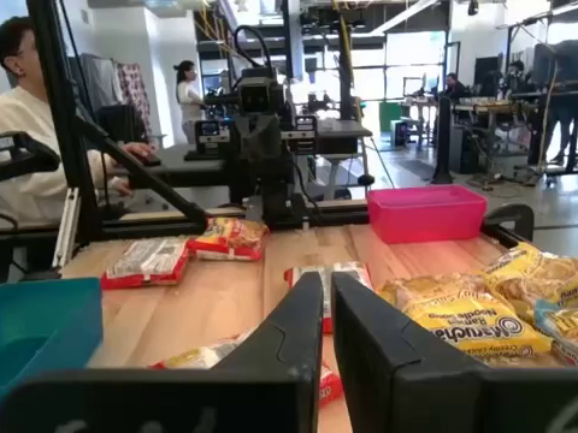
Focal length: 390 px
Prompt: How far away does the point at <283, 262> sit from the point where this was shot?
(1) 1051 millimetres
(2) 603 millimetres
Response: (2)

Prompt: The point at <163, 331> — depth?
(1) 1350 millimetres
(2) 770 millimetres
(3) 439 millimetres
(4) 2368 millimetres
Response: (3)

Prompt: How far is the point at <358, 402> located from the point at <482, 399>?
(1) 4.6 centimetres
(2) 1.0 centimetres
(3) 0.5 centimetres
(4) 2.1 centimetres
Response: (1)

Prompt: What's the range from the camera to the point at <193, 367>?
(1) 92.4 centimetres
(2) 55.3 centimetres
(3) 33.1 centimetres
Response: (3)

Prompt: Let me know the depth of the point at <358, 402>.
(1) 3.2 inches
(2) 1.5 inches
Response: (1)

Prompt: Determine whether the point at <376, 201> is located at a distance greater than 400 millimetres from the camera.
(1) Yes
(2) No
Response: (1)

